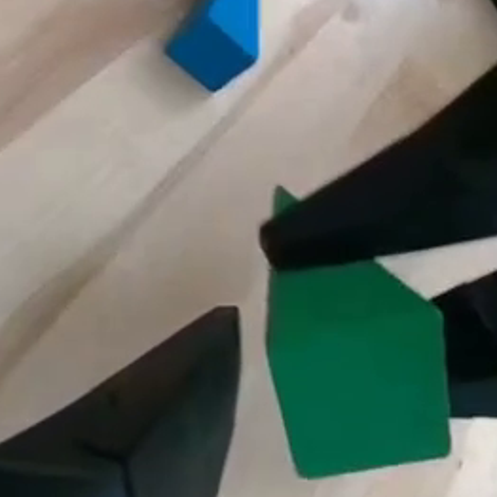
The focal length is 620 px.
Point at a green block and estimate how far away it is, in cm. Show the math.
Pixel: (355, 351)
Edge pixels: (347, 266), (368, 468)
Span in pixels = sqrt((368 - 347)**2 + (468 - 266)**2) = 203 px
Real span ~ 3.4 cm
Distance = focal length * real span / span in pixels = 620 * 3.4 / 203 = 10.4 cm
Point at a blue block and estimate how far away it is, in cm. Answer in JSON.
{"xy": [217, 40], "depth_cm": 22.7}
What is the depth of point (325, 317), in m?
0.099
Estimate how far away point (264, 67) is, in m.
0.275
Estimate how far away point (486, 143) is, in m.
0.112
